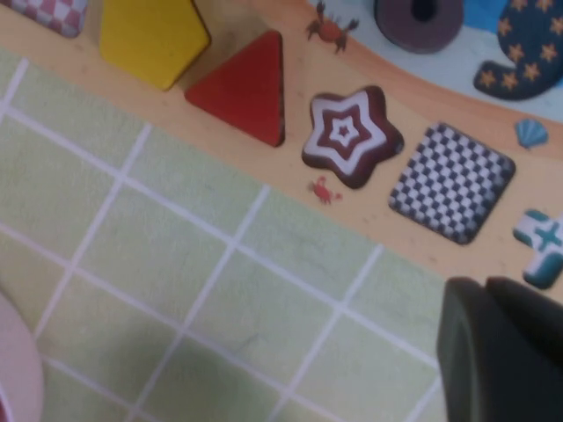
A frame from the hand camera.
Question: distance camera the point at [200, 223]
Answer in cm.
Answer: 20.6 centimeters

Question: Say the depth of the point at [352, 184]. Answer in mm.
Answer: 198 millimeters

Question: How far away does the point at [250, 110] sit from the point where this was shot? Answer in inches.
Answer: 7.4 inches

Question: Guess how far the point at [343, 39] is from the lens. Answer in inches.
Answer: 7.3 inches

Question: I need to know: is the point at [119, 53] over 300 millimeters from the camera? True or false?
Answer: False

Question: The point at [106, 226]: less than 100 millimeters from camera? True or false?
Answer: False

